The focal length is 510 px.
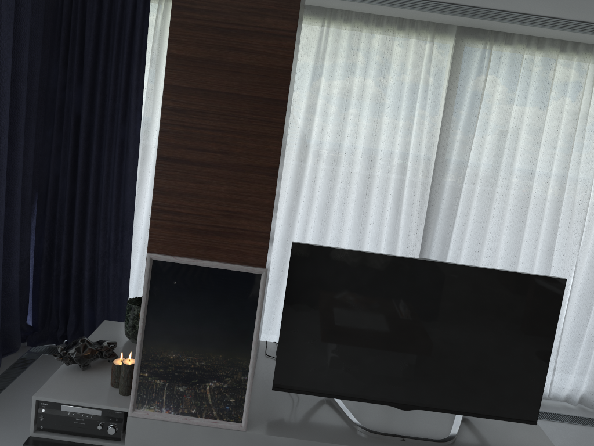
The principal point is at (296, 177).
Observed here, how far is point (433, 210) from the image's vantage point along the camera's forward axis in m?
3.58

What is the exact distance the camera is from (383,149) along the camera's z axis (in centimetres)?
360

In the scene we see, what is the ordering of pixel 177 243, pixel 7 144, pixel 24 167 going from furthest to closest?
1. pixel 24 167
2. pixel 7 144
3. pixel 177 243

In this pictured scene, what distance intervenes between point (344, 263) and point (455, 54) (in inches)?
74.6

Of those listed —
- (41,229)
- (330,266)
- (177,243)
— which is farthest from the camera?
(41,229)

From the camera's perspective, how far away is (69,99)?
3.45 meters

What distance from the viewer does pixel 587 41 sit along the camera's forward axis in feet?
10.8

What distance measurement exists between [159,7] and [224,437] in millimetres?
2633

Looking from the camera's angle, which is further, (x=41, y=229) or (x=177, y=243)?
(x=41, y=229)

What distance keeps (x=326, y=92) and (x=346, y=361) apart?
1.85m

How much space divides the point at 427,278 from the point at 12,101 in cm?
260

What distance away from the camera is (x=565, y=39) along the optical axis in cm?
333

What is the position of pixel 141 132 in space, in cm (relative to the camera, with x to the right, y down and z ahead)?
(-107, -31, 352)

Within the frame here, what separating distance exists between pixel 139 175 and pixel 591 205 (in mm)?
3151

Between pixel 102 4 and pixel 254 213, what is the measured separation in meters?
2.16

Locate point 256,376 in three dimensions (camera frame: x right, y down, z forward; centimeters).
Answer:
(-21, 102, 262)

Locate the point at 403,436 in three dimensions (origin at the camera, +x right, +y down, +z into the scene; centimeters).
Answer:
(47, 114, 225)

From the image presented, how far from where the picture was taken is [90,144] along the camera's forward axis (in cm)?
352

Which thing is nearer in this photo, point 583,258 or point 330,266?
point 330,266

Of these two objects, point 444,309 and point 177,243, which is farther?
point 444,309

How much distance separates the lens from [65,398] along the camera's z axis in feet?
7.29

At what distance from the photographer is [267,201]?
2.09 metres

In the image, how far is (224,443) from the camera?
217 cm
